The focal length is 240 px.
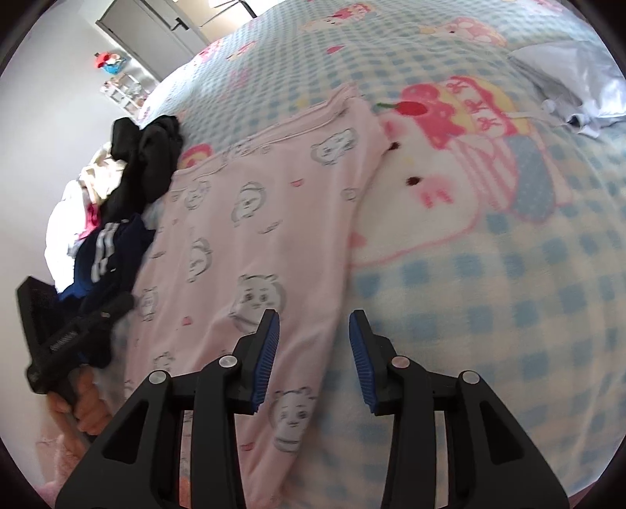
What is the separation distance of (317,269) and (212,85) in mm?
628

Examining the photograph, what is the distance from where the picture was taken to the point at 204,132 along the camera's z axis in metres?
0.346

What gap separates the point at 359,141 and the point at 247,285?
0.136 meters

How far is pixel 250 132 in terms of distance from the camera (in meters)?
0.267

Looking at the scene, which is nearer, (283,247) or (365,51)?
(283,247)

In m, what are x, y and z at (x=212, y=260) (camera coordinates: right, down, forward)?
(-0.081, 0.006, 0.187)

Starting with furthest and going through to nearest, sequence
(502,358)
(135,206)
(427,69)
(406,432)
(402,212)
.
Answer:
(135,206) > (427,69) > (402,212) > (502,358) > (406,432)

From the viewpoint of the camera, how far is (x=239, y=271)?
166mm

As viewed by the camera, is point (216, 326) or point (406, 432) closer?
point (406, 432)

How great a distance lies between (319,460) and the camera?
0.337ft

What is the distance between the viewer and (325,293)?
13.7 cm

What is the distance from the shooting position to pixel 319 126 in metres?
0.210

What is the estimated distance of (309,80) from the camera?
26.7cm

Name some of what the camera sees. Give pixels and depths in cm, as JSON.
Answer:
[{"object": "bed", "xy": [489, 294], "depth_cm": 9.4}]

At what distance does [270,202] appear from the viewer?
0.189 m

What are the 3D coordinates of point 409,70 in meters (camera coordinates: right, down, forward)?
(0.113, -0.209, 0.197)

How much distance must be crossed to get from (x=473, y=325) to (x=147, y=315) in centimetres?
28.6

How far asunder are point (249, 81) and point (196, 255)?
1.239 feet
